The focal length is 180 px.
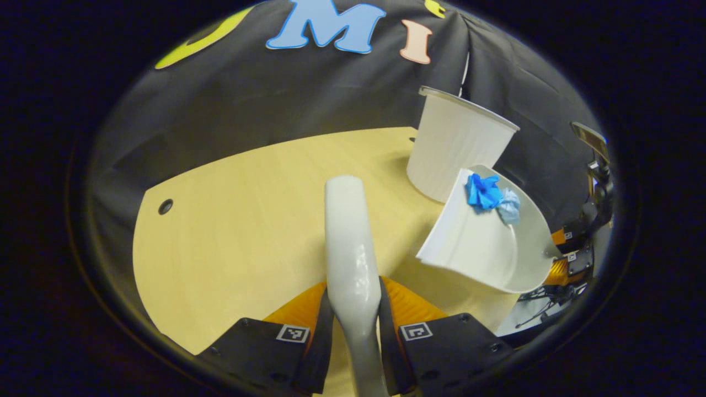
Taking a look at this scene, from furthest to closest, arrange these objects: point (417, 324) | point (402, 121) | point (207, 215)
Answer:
point (402, 121) → point (207, 215) → point (417, 324)

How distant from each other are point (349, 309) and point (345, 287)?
18 millimetres

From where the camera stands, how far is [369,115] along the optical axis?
55.0 centimetres

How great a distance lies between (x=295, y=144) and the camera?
45.5 centimetres

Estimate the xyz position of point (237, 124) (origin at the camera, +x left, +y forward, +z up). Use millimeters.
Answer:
(295, 340, 219)

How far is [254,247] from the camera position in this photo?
22.6cm

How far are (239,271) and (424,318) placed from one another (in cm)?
24.0

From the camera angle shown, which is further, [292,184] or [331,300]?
[292,184]

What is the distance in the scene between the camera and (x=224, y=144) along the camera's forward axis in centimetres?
35.4

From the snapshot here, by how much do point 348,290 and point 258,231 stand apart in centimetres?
20.6

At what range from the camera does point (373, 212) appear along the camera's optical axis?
311 mm

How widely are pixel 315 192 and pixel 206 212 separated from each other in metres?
0.229

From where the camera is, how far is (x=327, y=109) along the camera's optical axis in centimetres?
45.6

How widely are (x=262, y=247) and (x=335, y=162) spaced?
269 mm

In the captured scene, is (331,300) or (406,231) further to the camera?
(406,231)

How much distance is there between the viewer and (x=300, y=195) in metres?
0.315

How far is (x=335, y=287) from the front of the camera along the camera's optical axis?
0.353ft

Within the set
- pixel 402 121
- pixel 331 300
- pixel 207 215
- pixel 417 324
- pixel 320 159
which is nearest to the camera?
pixel 417 324

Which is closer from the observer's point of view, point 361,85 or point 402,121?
point 361,85

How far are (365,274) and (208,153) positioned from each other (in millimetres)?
497

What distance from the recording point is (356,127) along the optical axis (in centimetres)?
56.3

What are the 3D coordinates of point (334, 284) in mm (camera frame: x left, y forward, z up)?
(13, 109, -66)

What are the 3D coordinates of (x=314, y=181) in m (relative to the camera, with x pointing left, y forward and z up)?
(0.079, 0.348, 0.044)
